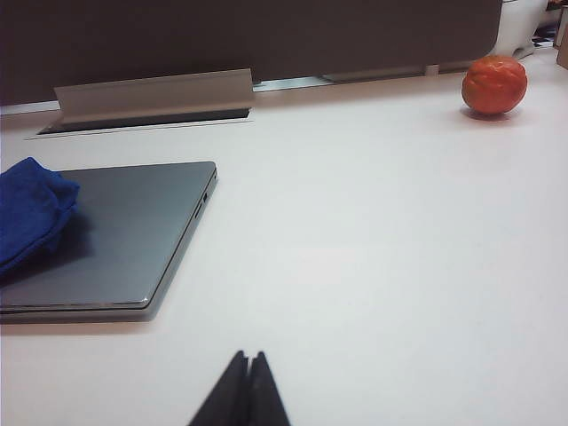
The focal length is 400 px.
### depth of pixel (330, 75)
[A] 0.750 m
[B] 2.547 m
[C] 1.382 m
[A]

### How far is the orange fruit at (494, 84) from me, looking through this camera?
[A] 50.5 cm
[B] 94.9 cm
[A]

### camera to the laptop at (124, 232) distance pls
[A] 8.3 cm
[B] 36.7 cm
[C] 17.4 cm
[B]

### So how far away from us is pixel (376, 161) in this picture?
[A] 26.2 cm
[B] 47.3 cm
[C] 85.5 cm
[B]

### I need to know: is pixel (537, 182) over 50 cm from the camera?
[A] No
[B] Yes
[A]

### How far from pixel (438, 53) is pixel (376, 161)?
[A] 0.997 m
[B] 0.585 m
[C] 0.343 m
[C]

